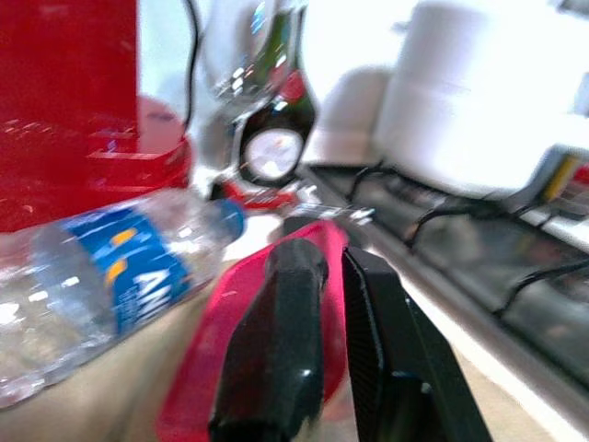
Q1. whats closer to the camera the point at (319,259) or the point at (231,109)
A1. The point at (319,259).

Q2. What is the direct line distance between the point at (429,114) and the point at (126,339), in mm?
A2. Around 349 millimeters.

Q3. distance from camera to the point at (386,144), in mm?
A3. Around 442 millimeters.

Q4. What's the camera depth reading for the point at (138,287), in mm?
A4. Around 167 millimeters.

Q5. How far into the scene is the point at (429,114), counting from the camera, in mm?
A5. Around 390 millimeters.

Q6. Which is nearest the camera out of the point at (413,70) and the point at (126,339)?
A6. The point at (126,339).

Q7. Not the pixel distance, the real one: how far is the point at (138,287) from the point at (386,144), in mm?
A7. Around 349 millimeters.

